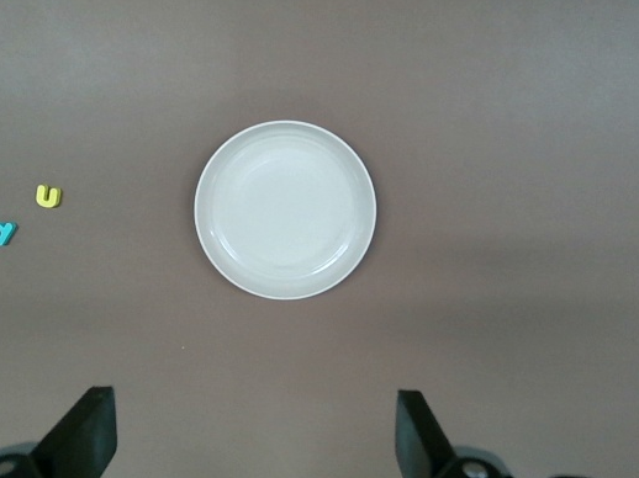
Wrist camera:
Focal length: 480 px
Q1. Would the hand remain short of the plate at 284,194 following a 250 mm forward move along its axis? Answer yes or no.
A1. yes

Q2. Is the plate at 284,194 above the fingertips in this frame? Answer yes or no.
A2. yes

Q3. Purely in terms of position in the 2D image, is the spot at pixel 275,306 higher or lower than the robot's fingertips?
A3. higher

